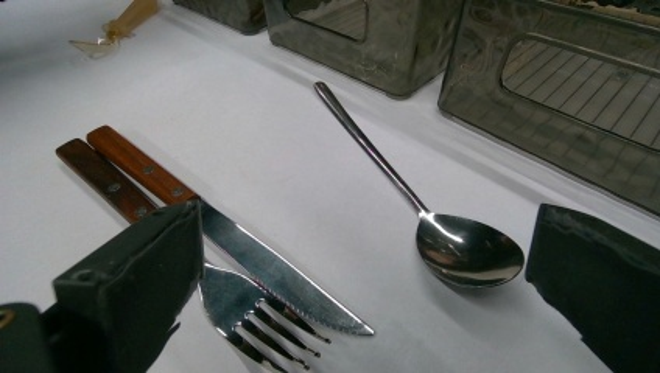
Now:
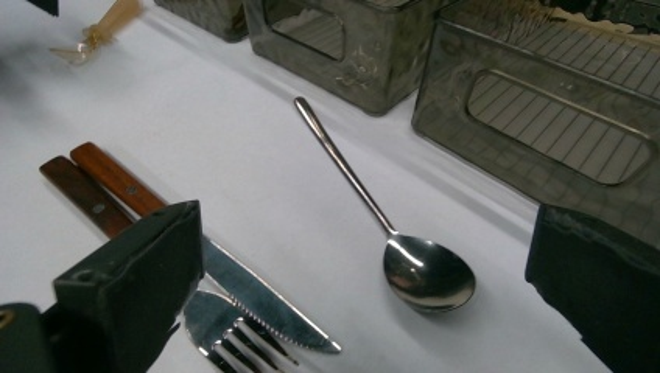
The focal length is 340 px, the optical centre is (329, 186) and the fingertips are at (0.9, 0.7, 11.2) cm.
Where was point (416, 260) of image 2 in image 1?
[455, 237]
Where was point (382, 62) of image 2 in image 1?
[407, 39]
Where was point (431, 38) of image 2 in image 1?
[461, 12]
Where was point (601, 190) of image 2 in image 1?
[657, 159]
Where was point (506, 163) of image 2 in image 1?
[545, 139]
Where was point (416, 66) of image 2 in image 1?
[441, 46]
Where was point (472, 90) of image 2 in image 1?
[507, 59]
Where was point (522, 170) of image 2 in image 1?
[563, 145]
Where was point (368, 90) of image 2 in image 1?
[391, 73]
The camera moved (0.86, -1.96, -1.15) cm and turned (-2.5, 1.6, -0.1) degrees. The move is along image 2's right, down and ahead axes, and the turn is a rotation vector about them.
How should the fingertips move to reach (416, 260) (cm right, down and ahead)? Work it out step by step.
Same point in image 1: (455, 237)
Lens distortion: small
With the camera's turn undone = (455, 237) rotated by (2.5, -1.6, 0.1) degrees = (444, 222)
Shift in y = 222 − 260 = -38 px
Pixels from centre = 222 − 186 = 36 px
Depth = (focal length × move down − pixels from centre × move ahead) ÷ shift = (340 × (-1.96) − 36 × (-1.15)) ÷ (-38) = (-666.4 − (-41.4)) ÷ (-38) = -625 ÷ (-38) = 16.4 cm
Right of the camera = (x − centre x) × depth ÷ focal length = (416 − 329) × 16.4 ÷ 340 = 4.2 cm
Down from the camera = (y − centre y) × depth ÷ focal length = (260 − 186) × 16.4 ÷ 340 = 3.6 cm
From the fingertips = (right, down, depth) − fingertips = (4.2, 3.6, 16.4) − (0.9, 0.7, 11.2) = (3.3, 2.9, 5.2) cm
If I closed now, would that point be between the fingertips? no
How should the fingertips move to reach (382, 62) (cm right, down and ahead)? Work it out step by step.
Same point in image 1: (407, 39)
Lens distortion: small
With the camera's turn undone = (407, 39) rotated by (2.5, -1.6, 0.1) degrees = (399, 22)
Shift in y = 22 − 62 = -40 px
Pixels from centre = 22 − 186 = -164 px
Depth = (focal length × move down − pixels from centre × move ahead) ÷ shift = (340 × (-1.96) − (-164) × (-1.15)) ÷ (-40) = (-666.4 − 188.6) ÷ (-40) = -855 ÷ (-40) = 21.4 cm
Right of the camera = (x − centre x) × depth ÷ focal length = (382 − 329) × 21.4 ÷ 340 = 3.3 cm
Down from the camera = (y − centre y) × depth ÷ focal length = (62 − 186) × 21.4 ÷ 340 = -7.8 cm
From the fingertips = (right, down, depth) − fingertips = (3.3, -7.8, 21.4) − (0.9, 0.7, 11.2) = (2.4, -8.5, 10.2) cm
If I closed now, would that point be between the fingertips? no
